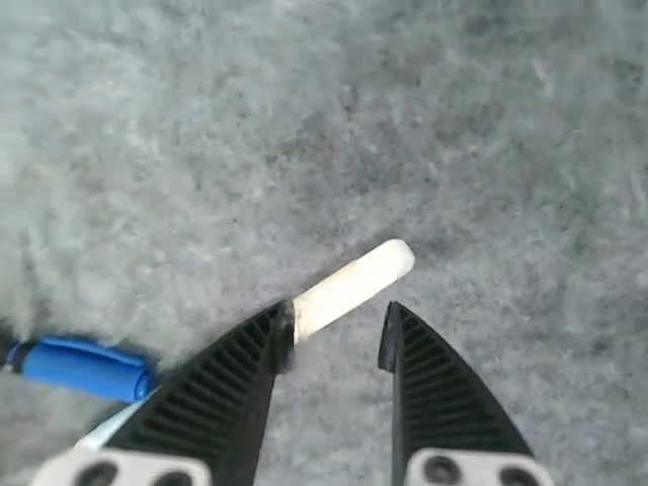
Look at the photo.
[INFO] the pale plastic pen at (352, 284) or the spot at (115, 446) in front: the spot at (115, 446)
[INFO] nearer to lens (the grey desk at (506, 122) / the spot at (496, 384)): the grey desk at (506, 122)
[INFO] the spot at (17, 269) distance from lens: 16 centimeters
